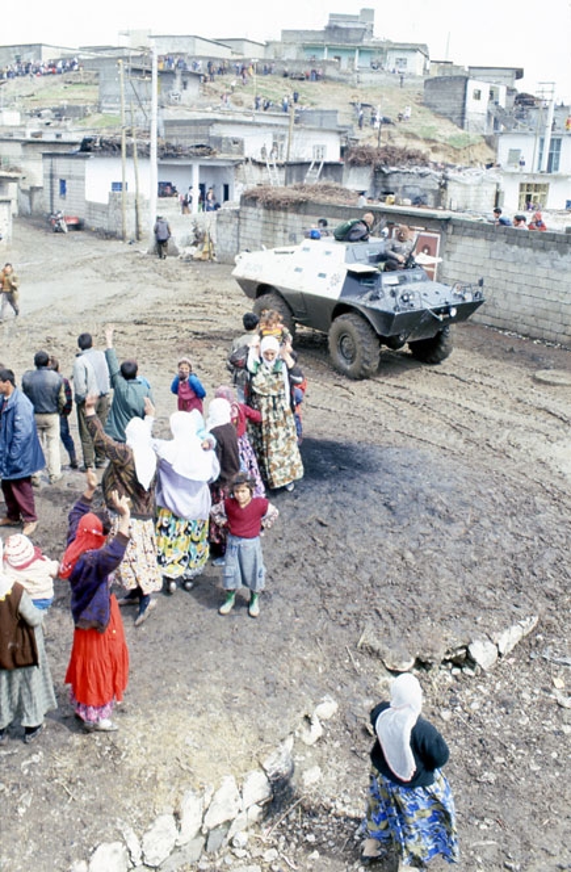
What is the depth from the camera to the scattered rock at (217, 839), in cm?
446.1
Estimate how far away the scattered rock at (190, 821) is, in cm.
436.7
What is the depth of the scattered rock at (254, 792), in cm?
465.2
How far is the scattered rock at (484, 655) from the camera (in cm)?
615.4
